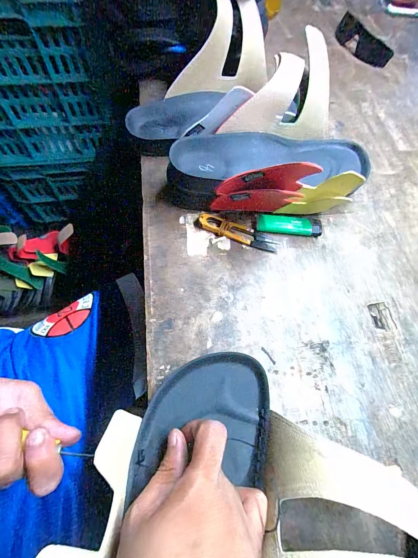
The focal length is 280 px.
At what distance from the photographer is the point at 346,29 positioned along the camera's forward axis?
0.520 metres

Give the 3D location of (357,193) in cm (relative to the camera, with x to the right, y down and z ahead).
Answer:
(20.2, -11.7, 37.6)

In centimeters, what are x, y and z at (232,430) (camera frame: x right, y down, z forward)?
(2.0, 13.0, 23.6)

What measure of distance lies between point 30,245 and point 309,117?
70.0cm

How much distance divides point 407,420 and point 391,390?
0.089 ft

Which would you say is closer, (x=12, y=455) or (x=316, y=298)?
(x=12, y=455)

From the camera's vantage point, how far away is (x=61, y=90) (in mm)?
534

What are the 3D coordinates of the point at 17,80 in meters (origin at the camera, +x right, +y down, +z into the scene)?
(-0.351, -0.364, 0.503)

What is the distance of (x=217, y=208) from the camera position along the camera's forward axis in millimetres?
340

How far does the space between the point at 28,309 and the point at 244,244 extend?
650 mm

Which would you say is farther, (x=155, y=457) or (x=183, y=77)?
(x=183, y=77)

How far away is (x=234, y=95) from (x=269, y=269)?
203 mm

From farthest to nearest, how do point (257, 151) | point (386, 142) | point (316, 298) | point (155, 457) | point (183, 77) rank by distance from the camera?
point (386, 142), point (183, 77), point (257, 151), point (316, 298), point (155, 457)

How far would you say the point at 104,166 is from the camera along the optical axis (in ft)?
2.270

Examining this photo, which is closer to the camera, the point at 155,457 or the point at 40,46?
the point at 155,457

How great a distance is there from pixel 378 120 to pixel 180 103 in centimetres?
32.1

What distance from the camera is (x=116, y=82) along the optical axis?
534mm

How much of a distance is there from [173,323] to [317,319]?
155 millimetres

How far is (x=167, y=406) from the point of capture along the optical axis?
24.1 cm

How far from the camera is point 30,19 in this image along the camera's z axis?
425mm

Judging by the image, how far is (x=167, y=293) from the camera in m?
0.300

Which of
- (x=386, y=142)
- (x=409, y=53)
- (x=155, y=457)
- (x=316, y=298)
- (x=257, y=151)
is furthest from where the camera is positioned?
(x=409, y=53)

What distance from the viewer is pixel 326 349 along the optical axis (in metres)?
0.285
